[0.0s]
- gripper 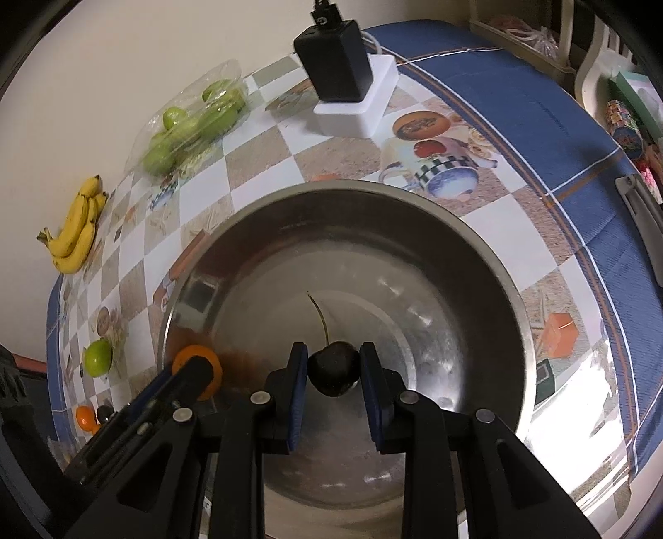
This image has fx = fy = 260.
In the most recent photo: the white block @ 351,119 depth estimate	16.8 cm.
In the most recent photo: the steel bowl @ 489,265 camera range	10.7 cm.
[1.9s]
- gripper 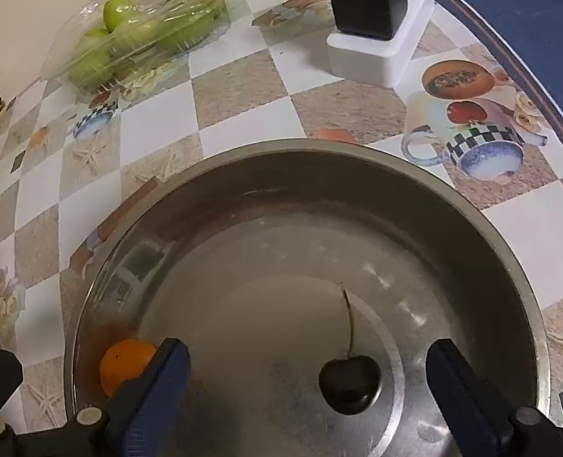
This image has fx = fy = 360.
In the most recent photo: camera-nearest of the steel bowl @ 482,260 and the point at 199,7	The steel bowl @ 482,260.
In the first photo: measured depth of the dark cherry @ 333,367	11.5 cm.
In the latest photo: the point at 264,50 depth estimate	25.4 cm.
